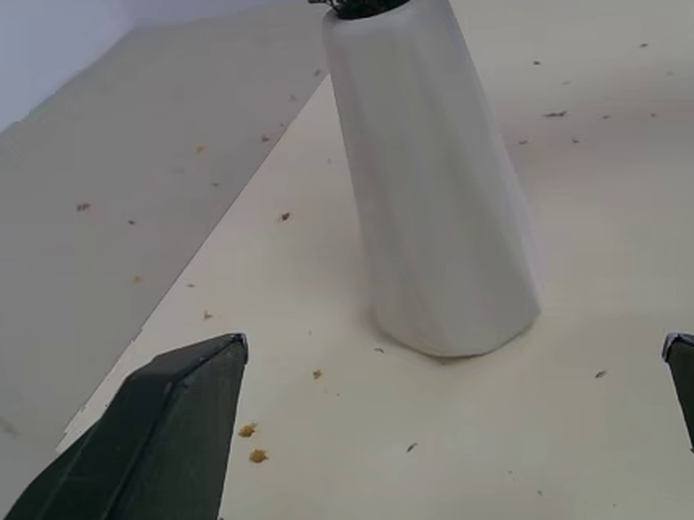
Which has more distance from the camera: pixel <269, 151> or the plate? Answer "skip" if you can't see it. skip
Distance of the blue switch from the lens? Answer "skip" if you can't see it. skip
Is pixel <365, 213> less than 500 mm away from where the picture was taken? Yes
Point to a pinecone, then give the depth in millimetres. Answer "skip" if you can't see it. skip
